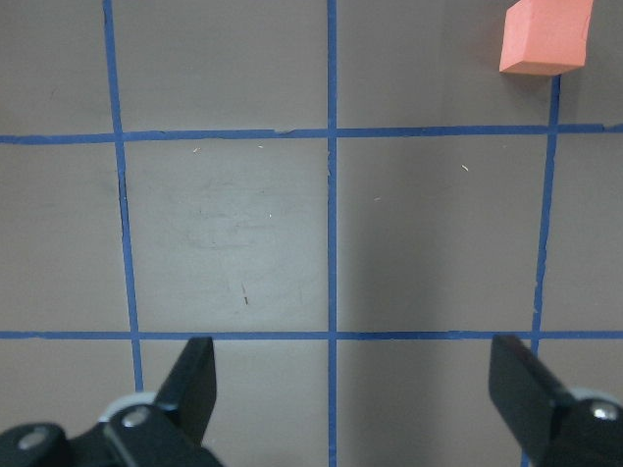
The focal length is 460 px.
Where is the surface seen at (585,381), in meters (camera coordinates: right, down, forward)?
(0.332, 0.179, 0.550)

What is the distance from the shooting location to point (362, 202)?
1.715 feet

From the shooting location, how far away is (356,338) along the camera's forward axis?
21.80 inches

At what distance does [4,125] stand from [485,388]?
644 mm

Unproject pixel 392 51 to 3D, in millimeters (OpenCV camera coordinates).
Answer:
(87, -196, 491)

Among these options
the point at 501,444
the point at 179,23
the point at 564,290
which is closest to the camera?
the point at 179,23

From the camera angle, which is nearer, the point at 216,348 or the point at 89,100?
the point at 89,100

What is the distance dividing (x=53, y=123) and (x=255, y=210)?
248mm

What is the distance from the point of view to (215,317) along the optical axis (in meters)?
0.557

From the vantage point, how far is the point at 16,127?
0.525 meters

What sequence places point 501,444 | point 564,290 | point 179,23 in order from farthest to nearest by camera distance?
point 501,444, point 564,290, point 179,23

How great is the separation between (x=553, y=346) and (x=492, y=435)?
0.135 m

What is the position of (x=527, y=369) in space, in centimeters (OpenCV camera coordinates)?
(5.6, 3.6, 11.9)

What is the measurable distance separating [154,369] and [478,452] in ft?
1.376

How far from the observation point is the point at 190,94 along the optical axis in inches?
20.05

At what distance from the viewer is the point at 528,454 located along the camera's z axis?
115mm

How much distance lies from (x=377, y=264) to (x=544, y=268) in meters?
0.193

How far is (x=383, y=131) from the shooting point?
507mm

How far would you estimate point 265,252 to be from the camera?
539 mm

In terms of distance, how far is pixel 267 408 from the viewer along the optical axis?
0.576 m

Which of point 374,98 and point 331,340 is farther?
point 331,340

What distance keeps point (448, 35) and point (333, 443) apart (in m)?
0.502
